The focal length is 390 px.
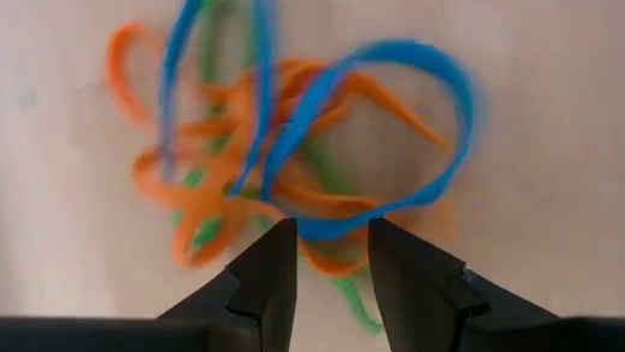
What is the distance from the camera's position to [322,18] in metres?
0.115

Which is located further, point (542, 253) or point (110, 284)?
point (110, 284)

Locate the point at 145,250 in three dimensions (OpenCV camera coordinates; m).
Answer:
(-0.058, 0.026, 0.135)

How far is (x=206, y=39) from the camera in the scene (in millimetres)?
121

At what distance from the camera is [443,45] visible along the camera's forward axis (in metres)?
0.109

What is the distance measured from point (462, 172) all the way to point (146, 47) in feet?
0.347

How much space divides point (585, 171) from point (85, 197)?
0.519 ft

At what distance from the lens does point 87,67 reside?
0.131 m

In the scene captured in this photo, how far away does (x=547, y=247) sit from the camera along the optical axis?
11.1 centimetres

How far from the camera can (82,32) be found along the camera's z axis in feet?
0.424

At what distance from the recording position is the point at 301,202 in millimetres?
119

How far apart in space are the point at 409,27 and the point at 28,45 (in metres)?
0.130

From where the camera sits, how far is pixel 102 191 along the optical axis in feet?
0.445

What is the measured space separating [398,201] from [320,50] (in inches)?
1.97

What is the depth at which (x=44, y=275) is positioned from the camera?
145 mm

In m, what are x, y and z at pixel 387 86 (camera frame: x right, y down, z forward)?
(0.022, -0.026, 0.113)

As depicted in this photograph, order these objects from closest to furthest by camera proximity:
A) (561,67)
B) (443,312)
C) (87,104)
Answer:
(443,312) → (561,67) → (87,104)

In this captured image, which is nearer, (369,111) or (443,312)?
(443,312)

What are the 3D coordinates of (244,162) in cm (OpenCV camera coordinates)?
(-2.0, -0.4, 11.8)

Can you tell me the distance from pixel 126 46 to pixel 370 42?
7.9cm

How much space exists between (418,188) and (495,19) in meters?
0.050

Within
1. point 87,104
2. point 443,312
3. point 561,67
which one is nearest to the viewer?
point 443,312

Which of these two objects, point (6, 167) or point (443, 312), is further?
point (6, 167)
